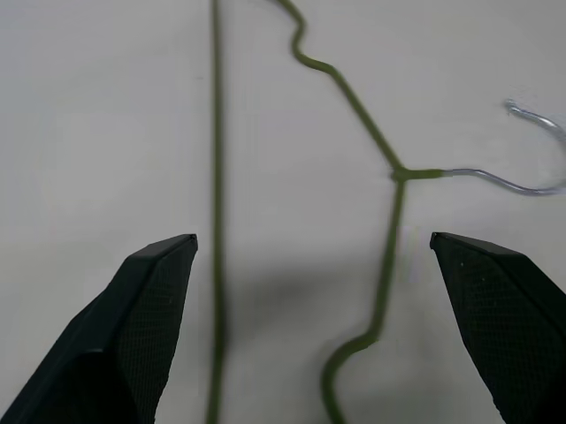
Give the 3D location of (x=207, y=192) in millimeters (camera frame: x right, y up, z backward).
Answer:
(-30, 9, -145)

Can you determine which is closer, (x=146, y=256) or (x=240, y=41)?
(x=146, y=256)

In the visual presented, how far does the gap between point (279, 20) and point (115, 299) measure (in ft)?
0.63

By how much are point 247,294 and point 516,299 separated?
0.09 m

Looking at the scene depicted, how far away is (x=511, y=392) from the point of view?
67 millimetres

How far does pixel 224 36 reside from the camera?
192mm

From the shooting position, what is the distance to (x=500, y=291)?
0.231ft

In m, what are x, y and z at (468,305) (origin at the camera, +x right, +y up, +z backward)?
(0.045, -0.022, -0.083)

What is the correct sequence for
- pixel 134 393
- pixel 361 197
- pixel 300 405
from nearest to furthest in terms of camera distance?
1. pixel 134 393
2. pixel 300 405
3. pixel 361 197

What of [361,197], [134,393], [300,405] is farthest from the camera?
[361,197]

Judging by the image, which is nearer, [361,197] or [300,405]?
[300,405]

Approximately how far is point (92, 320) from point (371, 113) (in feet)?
0.50

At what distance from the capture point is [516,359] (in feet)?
0.21

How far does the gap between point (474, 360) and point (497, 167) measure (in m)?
0.11

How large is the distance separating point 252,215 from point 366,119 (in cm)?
7.7

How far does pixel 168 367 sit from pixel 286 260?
0.215ft

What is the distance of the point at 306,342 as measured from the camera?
0.12m

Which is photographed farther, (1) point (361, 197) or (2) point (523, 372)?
(1) point (361, 197)

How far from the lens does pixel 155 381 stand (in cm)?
6.9

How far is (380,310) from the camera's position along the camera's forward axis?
0.12 m

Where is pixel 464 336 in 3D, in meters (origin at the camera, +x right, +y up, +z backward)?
(0.045, -0.030, -0.085)

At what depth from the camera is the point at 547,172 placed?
16.4 centimetres

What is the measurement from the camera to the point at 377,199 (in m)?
0.15
